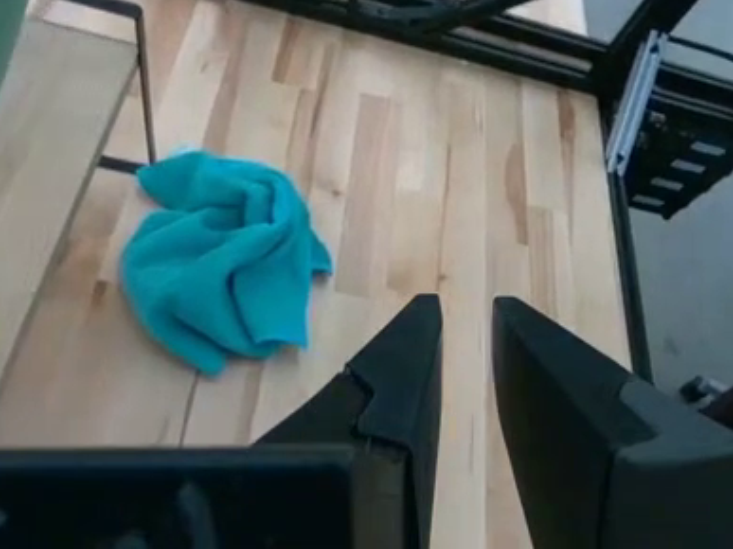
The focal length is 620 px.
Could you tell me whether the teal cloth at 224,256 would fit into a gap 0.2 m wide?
yes
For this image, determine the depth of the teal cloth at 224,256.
About 42.4 cm.
